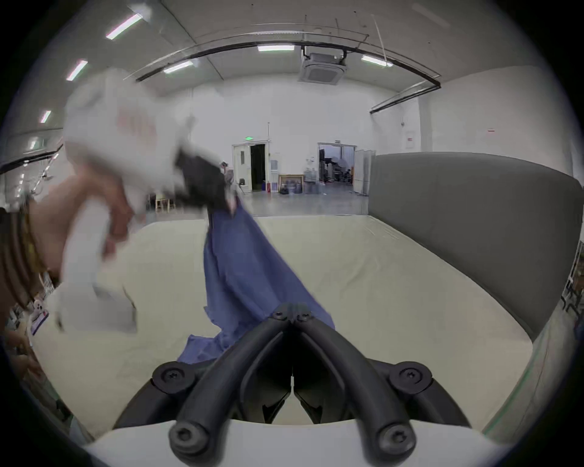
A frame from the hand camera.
Prompt: Which one is more distant from the lens: the spot at pixel (186,295) or the spot at pixel (401,183)?
Response: the spot at pixel (401,183)

Prompt: Which one is more distant from the lens: the spot at pixel (276,237) or the spot at pixel (405,312)?
Response: the spot at pixel (276,237)

Prompt: Which one is more distant from the lens: the spot at pixel (338,308) or the spot at pixel (288,94)?
Response: the spot at pixel (288,94)

